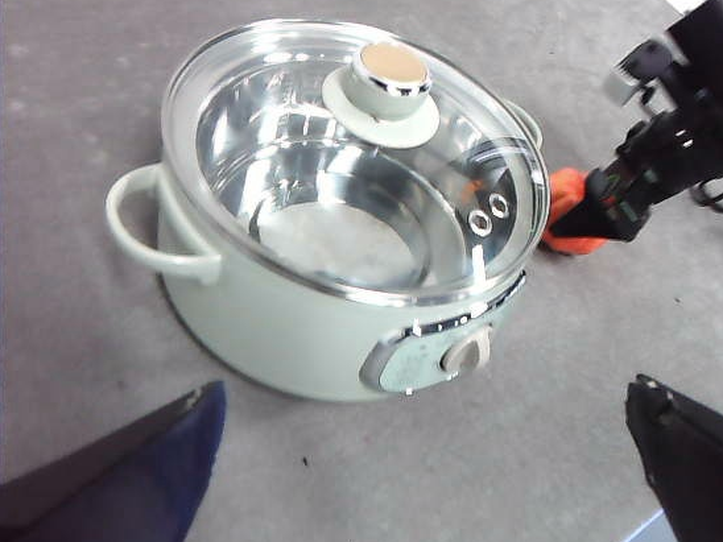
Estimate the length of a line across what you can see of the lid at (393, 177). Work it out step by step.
Real size ~ 23.5 cm
Edges: (170, 84), (537, 238)
Size in the image = sqrt((537 - 170)**2 + (238 - 84)**2) = 398 px
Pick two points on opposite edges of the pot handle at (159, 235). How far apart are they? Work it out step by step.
Real size ~ 6.7 cm
Edges: (121, 177), (187, 277)
Size in the image = sqrt((187 - 121)**2 + (277 - 177)**2) = 120 px
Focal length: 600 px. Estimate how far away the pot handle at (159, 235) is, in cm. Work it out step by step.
Distance from the camera = focal length * real size / size in the image = 600 * 6.7 / 120 = 33.5 cm
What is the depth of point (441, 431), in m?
0.43
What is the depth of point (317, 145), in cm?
44.9
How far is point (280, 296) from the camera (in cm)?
31.4
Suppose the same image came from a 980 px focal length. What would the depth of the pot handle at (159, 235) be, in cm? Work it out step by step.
Distance from the camera = focal length * real size / size in the image = 980 * 6.7 / 120 = 54.7 cm
